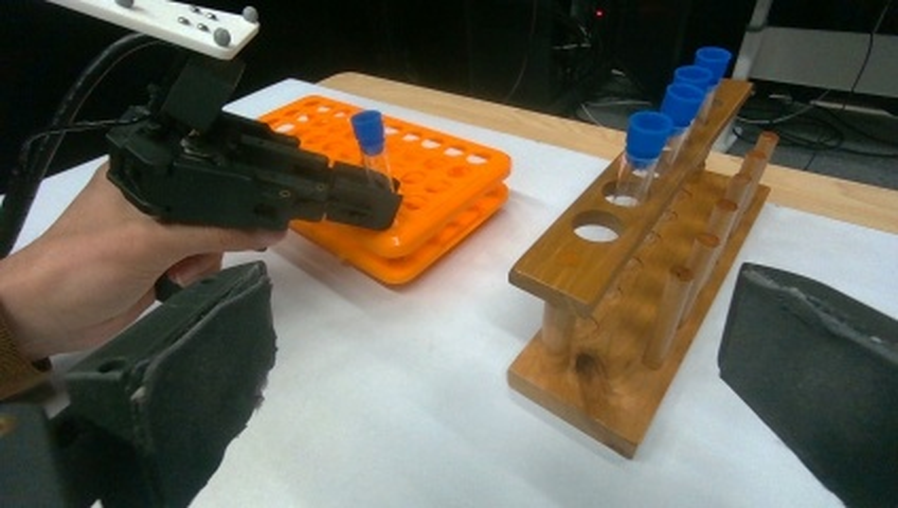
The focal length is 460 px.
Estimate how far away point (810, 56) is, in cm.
131.1
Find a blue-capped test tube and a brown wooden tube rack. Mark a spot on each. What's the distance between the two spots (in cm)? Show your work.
Blue-capped test tube: at (649, 125), depth ≈ 19.2 cm
Brown wooden tube rack: at (594, 369), depth ≈ 22.7 cm
Offset across the image ≈ 11.1 cm
Depth offset = 22.7 − 19.2 = 3.5 cm
Straight-line distance = √(offset across the image² + depth offset²) = √(11.1² + 3.5²) = 11.6 cm
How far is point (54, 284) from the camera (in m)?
0.218
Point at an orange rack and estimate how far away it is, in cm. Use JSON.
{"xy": [450, 172], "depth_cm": 32.3}
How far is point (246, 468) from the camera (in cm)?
21.9
